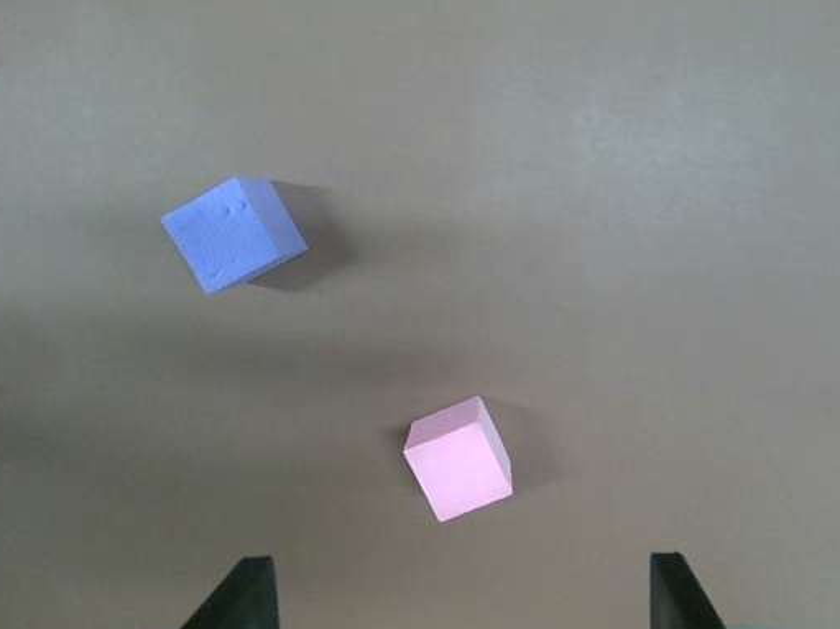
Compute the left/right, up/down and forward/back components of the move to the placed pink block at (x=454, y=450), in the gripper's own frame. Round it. left 2 cm; down 6 cm; forward 29 cm
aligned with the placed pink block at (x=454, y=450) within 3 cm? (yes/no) no
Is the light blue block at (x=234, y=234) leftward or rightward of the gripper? left
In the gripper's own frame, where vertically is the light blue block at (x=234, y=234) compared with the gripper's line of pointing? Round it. up 9 cm
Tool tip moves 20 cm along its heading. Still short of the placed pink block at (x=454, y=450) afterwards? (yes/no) yes
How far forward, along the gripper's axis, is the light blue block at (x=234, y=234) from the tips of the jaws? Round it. 27 cm
